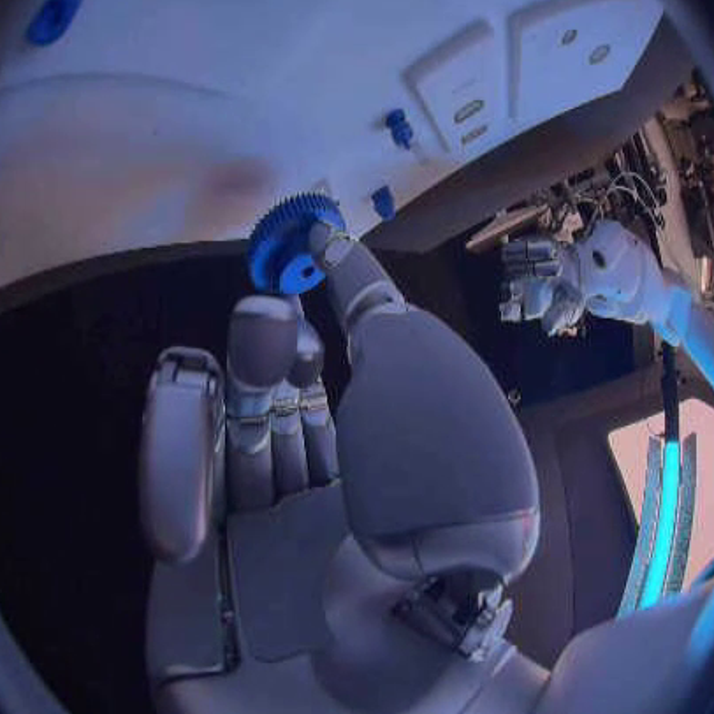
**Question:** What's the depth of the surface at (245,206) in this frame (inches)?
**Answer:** about 5.7in

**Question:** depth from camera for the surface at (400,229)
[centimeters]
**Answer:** about 36.8cm

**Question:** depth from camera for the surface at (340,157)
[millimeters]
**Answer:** about 142mm

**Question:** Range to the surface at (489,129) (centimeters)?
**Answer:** about 14.8cm

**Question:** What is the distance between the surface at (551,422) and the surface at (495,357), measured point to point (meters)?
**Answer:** about 0.854m

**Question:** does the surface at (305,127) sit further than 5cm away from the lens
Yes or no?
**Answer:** yes

